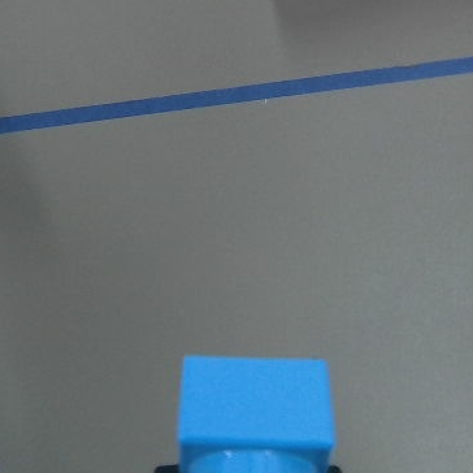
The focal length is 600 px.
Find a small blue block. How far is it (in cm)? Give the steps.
Position in the image: (255, 415)
Edge pixels: (179, 419), (333, 419)
Size in pixels = 333 − 179 = 154 px
Real size ≈ 3.5 cm
Distance from the camera = focal length × real size / size in pixels = 600 × 3.5 / 154 = 13.6 cm
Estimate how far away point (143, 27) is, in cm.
37.7
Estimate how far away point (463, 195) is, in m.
0.398
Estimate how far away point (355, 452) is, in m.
0.416
